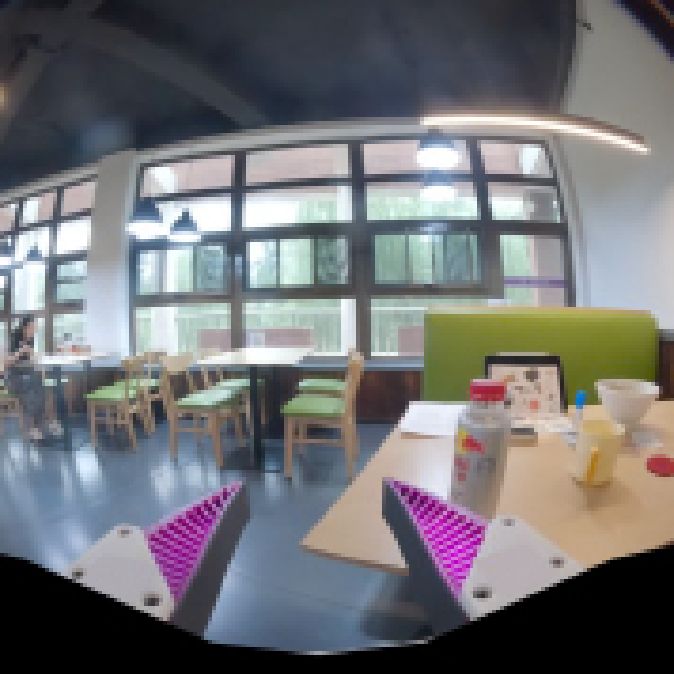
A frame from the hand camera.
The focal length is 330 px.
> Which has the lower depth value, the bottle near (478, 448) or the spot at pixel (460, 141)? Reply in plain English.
That's the bottle near (478, 448).
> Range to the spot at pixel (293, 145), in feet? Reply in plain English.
10.5 ft or so.
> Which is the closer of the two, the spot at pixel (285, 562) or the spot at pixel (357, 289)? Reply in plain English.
The spot at pixel (285, 562) is closest.
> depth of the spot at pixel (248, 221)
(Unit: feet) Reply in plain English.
The camera is 10.9 ft from the spot at pixel (248, 221).
